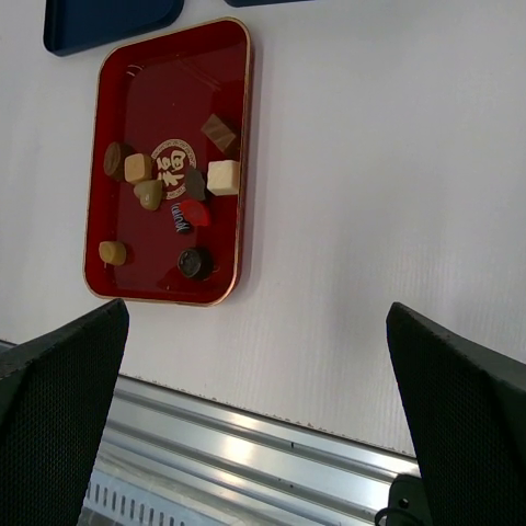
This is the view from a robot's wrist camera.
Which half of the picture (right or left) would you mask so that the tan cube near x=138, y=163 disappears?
Left
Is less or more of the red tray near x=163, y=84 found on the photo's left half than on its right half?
More
